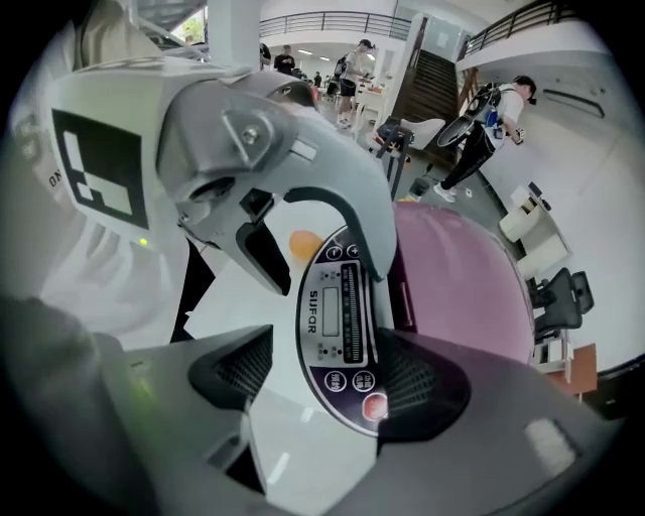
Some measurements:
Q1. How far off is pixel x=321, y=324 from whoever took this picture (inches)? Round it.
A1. around 5 inches

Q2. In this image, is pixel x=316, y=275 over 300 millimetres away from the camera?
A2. no

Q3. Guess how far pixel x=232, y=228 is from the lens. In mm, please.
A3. around 104 millimetres

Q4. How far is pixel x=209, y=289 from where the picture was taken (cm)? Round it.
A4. around 31 centimetres

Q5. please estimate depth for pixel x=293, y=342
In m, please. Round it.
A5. around 0.28 metres

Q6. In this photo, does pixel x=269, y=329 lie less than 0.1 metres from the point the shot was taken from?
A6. yes

